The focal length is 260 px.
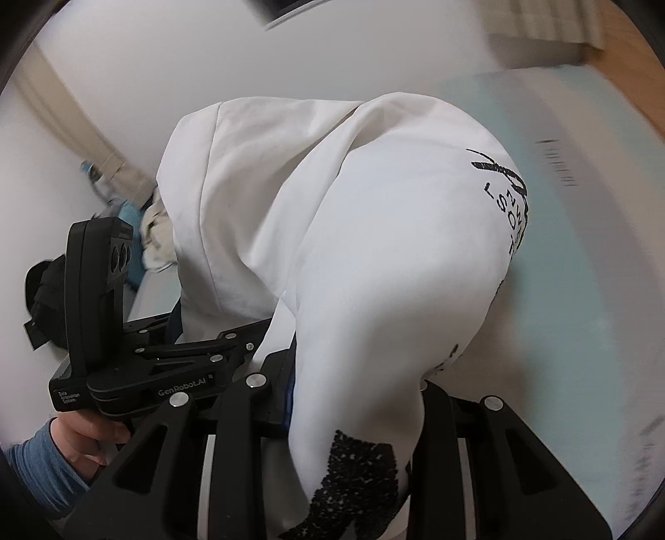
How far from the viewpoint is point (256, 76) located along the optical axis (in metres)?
0.667

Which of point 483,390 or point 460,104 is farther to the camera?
point 460,104

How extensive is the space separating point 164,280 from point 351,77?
96.8cm

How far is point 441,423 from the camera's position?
0.198 feet

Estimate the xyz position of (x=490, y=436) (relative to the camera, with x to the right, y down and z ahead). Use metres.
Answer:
(0.043, 0.047, 0.052)

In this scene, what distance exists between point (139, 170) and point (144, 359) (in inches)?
56.60

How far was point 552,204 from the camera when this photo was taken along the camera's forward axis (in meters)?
0.320

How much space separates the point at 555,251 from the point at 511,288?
0.104 metres

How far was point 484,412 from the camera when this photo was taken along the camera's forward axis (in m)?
0.062

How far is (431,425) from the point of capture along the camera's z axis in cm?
6.0

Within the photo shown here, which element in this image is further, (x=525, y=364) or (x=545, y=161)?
(x=545, y=161)

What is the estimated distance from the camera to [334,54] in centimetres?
59.8

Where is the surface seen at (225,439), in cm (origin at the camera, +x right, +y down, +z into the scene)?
(-3.1, 4.5, 5.3)

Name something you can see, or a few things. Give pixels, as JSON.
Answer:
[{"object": "dark bag", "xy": [42, 299]}, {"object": "white wall", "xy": [166, 62]}]

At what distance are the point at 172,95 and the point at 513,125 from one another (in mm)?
1173

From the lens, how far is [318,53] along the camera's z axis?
59.5 centimetres

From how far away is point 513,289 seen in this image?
293mm

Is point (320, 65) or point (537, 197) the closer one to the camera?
point (537, 197)
